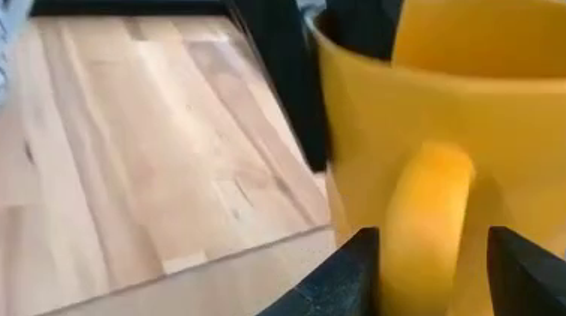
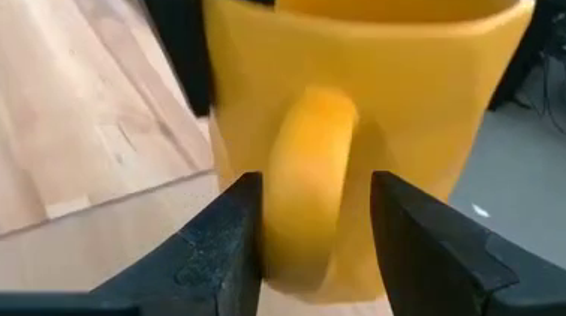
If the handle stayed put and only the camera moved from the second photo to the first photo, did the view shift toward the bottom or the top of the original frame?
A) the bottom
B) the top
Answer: B)
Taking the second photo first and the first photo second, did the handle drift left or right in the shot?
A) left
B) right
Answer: B)
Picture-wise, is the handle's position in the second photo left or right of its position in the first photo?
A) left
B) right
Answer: A)
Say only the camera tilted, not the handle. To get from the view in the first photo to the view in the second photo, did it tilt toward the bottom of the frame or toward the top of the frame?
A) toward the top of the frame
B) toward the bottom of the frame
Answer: B)
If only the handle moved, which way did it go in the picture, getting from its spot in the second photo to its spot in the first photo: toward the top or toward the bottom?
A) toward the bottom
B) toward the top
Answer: A)
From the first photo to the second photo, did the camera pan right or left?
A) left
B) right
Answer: B)
